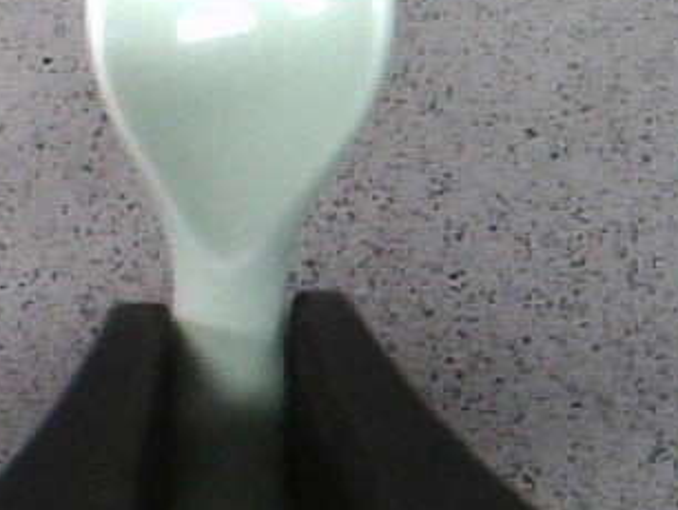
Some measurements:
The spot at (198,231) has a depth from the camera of 12 cm.
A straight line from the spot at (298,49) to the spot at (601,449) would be 21 cm long.
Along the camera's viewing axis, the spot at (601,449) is 31 cm out.
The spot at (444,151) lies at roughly 33 cm from the camera.
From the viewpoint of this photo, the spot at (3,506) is 8 cm away.
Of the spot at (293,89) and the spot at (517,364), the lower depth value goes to the spot at (293,89).
